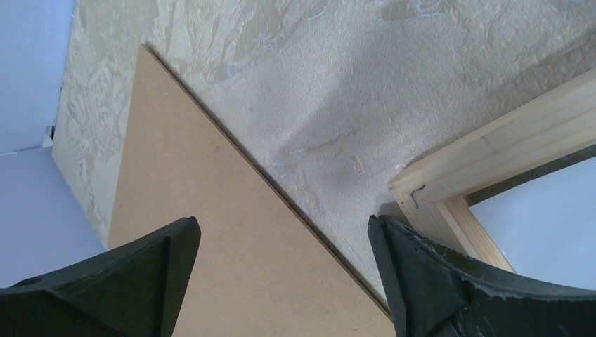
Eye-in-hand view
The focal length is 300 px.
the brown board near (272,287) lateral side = left
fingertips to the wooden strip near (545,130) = 11cm
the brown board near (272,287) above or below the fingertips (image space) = below
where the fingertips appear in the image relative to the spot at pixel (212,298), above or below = above
